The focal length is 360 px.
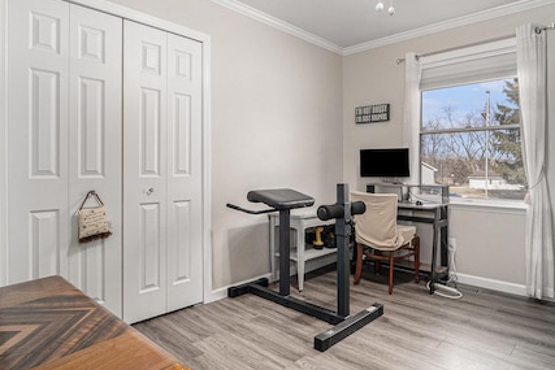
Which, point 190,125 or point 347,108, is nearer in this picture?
point 190,125

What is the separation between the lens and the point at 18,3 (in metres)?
2.22

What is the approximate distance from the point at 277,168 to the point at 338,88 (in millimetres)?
1525

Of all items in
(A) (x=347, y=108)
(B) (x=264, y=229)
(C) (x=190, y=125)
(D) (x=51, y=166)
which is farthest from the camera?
(A) (x=347, y=108)

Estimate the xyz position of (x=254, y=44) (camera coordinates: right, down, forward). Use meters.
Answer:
(-0.23, -1.40, 3.53)

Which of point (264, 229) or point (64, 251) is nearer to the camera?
point (64, 251)

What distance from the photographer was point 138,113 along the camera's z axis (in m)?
2.76

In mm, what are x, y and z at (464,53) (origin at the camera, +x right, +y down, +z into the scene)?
(1936, -1361, 3576)

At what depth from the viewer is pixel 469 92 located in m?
3.69

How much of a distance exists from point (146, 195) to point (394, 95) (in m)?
2.94

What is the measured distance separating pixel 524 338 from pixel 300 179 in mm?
2456

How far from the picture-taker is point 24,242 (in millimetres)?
2303

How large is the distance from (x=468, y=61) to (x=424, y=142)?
0.95m

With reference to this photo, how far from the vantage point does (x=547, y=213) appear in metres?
3.09

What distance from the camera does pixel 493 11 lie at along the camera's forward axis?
3.32 m

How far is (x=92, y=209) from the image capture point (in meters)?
2.53

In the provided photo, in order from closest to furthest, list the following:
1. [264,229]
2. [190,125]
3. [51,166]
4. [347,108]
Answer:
[51,166] → [190,125] → [264,229] → [347,108]

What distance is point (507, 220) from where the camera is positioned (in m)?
3.39

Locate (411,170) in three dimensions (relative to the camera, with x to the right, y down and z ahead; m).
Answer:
(1.51, -0.17, 3.99)

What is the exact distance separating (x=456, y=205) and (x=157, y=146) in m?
2.98

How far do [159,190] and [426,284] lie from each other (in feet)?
8.90

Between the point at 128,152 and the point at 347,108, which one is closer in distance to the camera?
the point at 128,152

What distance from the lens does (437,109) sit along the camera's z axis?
3.94 metres
